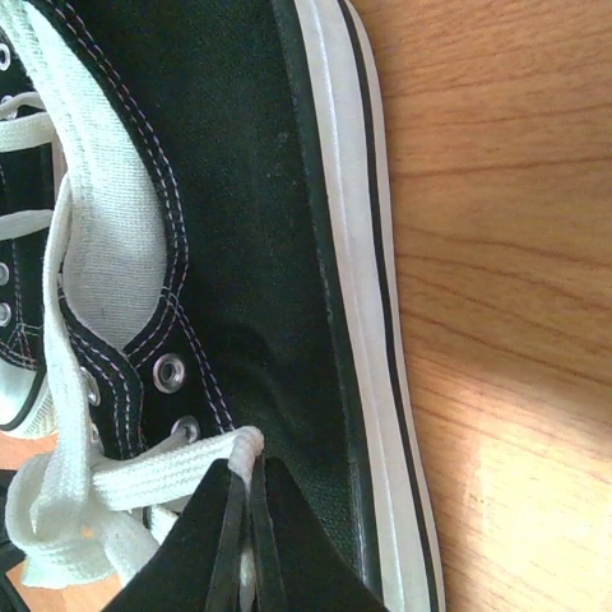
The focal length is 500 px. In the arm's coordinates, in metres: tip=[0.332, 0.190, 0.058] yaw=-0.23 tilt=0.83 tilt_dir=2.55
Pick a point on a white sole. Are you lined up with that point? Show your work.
White sole: pixel (407, 532)
Going straight down, the gripper lands at: (318, 447)
Gap right in the image ≈ 0.016 m
Gap up in the image ≈ -0.019 m
Image right, in the arm's axes = (cos(yaw), sin(yaw)) = (cos(-0.23), sin(-0.23)) = (0.974, -0.228)
Image up, in the arm's axes = (-sin(yaw), cos(yaw)) = (0.228, 0.974)
Move = gap right * image right + gap up * image up = 0.016 * (0.974, -0.228) + (-0.019) * (0.228, 0.974) = (0.011, -0.022) m
New position = tip + move = (0.332, 0.190) + (0.011, -0.022) = (0.343, 0.168) m
Length of the move = sqrt(0.011^2 + (-0.022)^2) = 0.025 m
Lined up (within 0.02 m)? 0.025 >= 0.02, so no
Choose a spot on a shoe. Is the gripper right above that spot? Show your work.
Shoe: pixel (1, 190)
Going straight down, the gripper lands at: (318, 447)
Gap right in the image ≈ -0.155 m
Gap up in the image ≈ 0.059 m
Image right, in the arm's axes = (cos(yaw), sin(yaw)) = (cos(-0.23), sin(-0.23)) = (0.974, -0.228)
Image up, in the arm's axes = (-sin(yaw), cos(yaw)) = (0.228, 0.974)
Move = gap right * image right + gap up * image up = -0.155 * (0.974, -0.228) + 0.059 * (0.228, 0.974) = (-0.138, 0.093) m
New position = tip + move = (0.332, 0.190) + (-0.138, 0.093) = (0.194, 0.283) m
Length of the move = sqrt((-0.138)^2 + 0.093^2) = 0.166 m
Lined up (within 0.02 m)? 0.166 >= 0.02, so no
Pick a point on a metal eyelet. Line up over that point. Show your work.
Metal eyelet: pixel (168, 369)
Going straight down, the gripper lands at: (318, 447)
Gap right in the image ≈ -0.038 m
Gap up in the image ≈ 0.012 m
Image right, in the arm's axes = (cos(yaw), sin(yaw)) = (cos(-0.23), sin(-0.23)) = (0.974, -0.228)
Image up, in the arm's axes = (-sin(yaw), cos(yaw)) = (0.228, 0.974)
Move = gap right * image right + gap up * image up = -0.038 * (0.974, -0.228) + 0.012 * (0.228, 0.974) = (-0.034, 0.020) m
New position = tip + move = (0.332, 0.190) + (-0.034, 0.020) = (0.298, 0.210) m
Length of the move = sqrt((-0.034)^2 + 0.020^2) = 0.039 m
Lined up before moving (within 0.02 m)? 0.039 >= 0.02, so no
